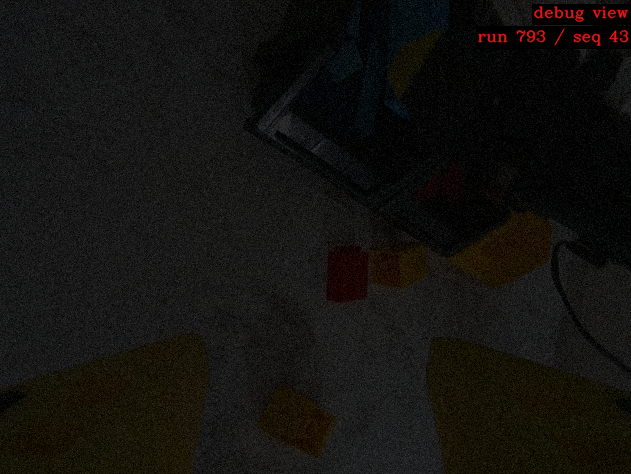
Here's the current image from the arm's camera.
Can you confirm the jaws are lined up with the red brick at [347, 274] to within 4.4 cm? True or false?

false

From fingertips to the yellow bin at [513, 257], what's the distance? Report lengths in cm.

approximately 41 cm

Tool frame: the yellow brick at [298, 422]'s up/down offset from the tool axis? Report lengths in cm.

down by 17 cm

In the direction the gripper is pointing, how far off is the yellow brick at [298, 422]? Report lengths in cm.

approximately 10 cm

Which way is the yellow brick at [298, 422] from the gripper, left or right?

left

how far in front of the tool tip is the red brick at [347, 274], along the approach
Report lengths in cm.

approximately 18 cm

